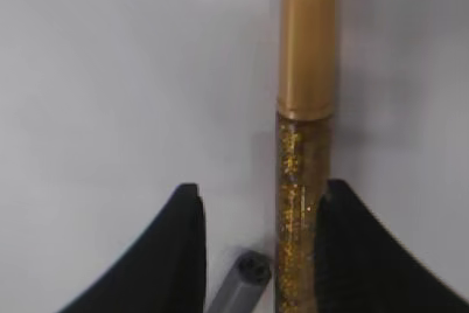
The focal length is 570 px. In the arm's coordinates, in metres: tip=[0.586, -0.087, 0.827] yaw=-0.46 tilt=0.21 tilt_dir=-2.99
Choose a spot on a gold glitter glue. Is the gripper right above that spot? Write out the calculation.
Gold glitter glue: at (300, 172)
Going straight down, the gripper lands at: (272, 129)
Offset right in the image: about 0.008 m
Offset up in the image: about -0.009 m
Image right, in the arm's axes = (cos(yaw), sin(yaw)) = (cos(-0.46), sin(-0.46)) = (0.896, -0.444)
Image up, in the arm's axes = (-sin(yaw), cos(yaw)) = (0.444, 0.896)
Move = offset right * image right + offset up * image up = 0.008 * (0.896, -0.444) + (-0.009) * (0.444, 0.896) = (0.003, -0.012) m
Target = tip + move = (0.586, -0.087) + (0.003, -0.012) = (0.589, -0.099) m
Distance to move = sqrt(0.003^2 + (-0.012)^2) = 0.012 m
Lined up (within 0.02 m)? 0.012 < 0.02, so yes
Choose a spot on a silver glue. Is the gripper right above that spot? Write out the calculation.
Silver glue: at (233, 293)
Going straight down, the gripper lands at: (272, 129)
Offset right in the image: about -0.010 m
Offset up in the image: about -0.055 m
Image right, in the arm's axes = (cos(yaw), sin(yaw)) = (cos(-0.46), sin(-0.46)) = (0.896, -0.444)
Image up, in the arm's axes = (-sin(yaw), cos(yaw)) = (0.444, 0.896)
Move = offset right * image right + offset up * image up = -0.010 * (0.896, -0.444) + (-0.055) * (0.444, 0.896) = (-0.033, -0.045) m
Target = tip + move = (0.586, -0.087) + (-0.033, -0.045) = (0.553, -0.132) m
Distance to move = sqrt((-0.033)^2 + (-0.045)^2) = 0.056 m
Lined up (within 0.02 m)? 0.056 >= 0.02, so no
